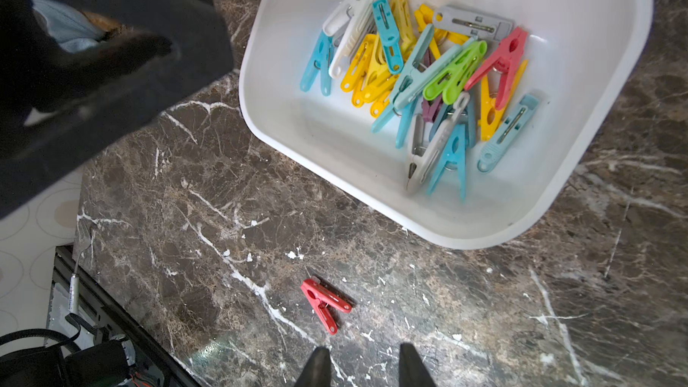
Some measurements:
1. From what the wrist cam shows, up or down to be dead-on the red clothespin at column 504, row 61?
up
2. Lateral shift needed to align the end effector with the red clothespin at column 504, row 61? (in mm)
97mm right
3. how far ahead of the gripper tips is the red clothespin at column 504, row 61 along its axis
(in mm)
142mm
